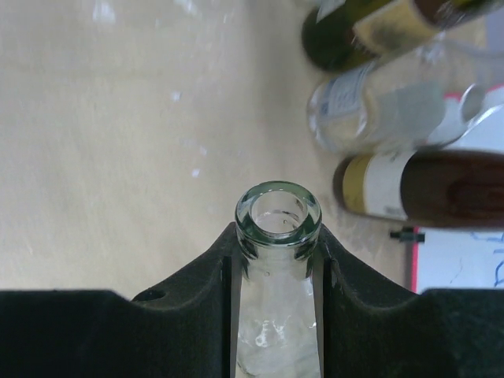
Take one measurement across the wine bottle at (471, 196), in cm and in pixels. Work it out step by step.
Actual span ≈ 5.9 cm
Edge pixels: (471, 227), (472, 151)
Span in the image = √((472 - 471)² + (227 - 151)²) = 76 px
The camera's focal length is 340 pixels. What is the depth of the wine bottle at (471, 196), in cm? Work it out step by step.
Distance = focal length · actual span / span in the image = 340 · 5.9 / 76 = 26.4 cm
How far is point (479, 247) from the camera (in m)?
0.399
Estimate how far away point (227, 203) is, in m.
0.338
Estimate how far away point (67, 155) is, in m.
0.274
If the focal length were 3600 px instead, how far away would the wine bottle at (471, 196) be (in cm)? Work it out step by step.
Distance = focal length · actual span / span in the image = 3600 · 5.9 / 76 = 279.5 cm
